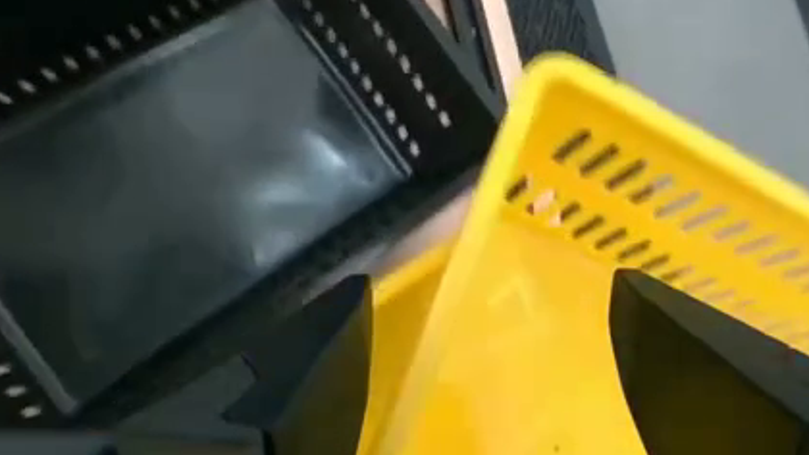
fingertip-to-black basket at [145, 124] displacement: 11.0 centimetres left, 0.2 centimetres up and 11.3 centimetres forward
